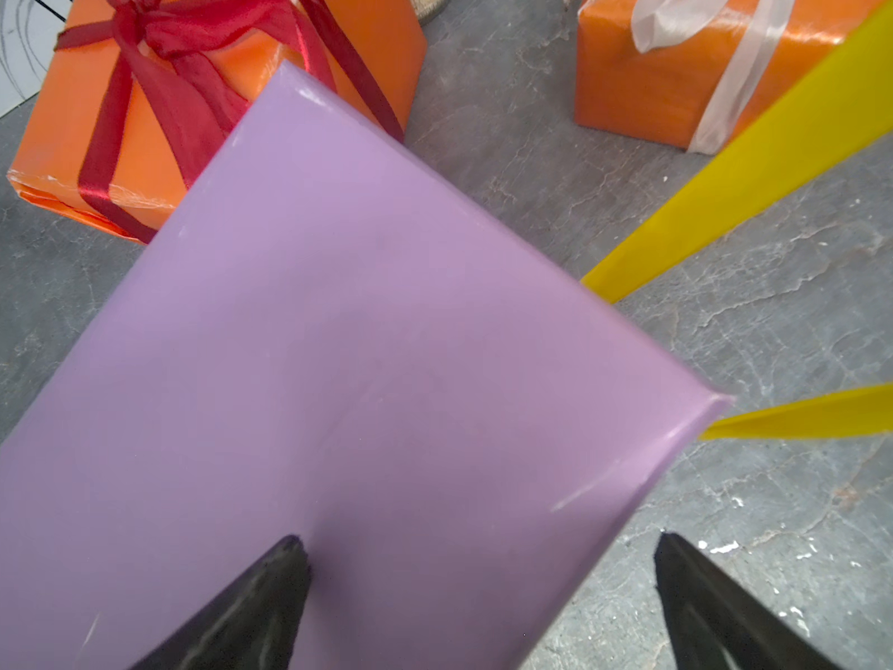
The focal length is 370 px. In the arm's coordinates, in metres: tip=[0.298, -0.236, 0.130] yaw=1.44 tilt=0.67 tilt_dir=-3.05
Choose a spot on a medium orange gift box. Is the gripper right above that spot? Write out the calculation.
Medium orange gift box: pixel (134, 115)
Spot straight below the gripper: (479, 550)
Offset right in the image: about -0.163 m
Offset up in the image: about 0.158 m
Image right, in the arm's axes = (cos(yaw), sin(yaw)) = (cos(1.44), sin(1.44)) = (0.130, 0.991)
Image up, in the arm's axes = (-sin(yaw), cos(yaw)) = (-0.991, 0.130)
Move = offset right * image right + offset up * image up = -0.163 * (0.130, 0.991) + 0.158 * (-0.991, 0.130) = (-0.178, -0.141) m
Goal = tip + move = (0.298, -0.236) + (-0.178, -0.141) = (0.120, -0.377) m
Length of the move = sqrt((-0.178)^2 + (-0.141)^2) = 0.227 m
Lined up (within 0.02 m)? 0.227 >= 0.02, so no
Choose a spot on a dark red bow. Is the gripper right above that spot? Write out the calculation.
Dark red bow: pixel (198, 108)
Spot straight below the gripper: (479, 550)
Offset right in the image: about -0.114 m
Offset up in the image: about 0.143 m
Image right, in the arm's axes = (cos(yaw), sin(yaw)) = (cos(1.44), sin(1.44)) = (0.130, 0.991)
Image up, in the arm's axes = (-sin(yaw), cos(yaw)) = (-0.991, 0.130)
Move = offset right * image right + offset up * image up = -0.114 * (0.130, 0.991) + 0.143 * (-0.991, 0.130) = (-0.157, -0.094) m
Goal = tip + move = (0.298, -0.236) + (-0.157, -0.094) = (0.141, -0.330) m
Length of the move = sqrt((-0.157)^2 + (-0.094)^2) = 0.183 m
Lined up (within 0.02 m)? 0.183 >= 0.02, so no
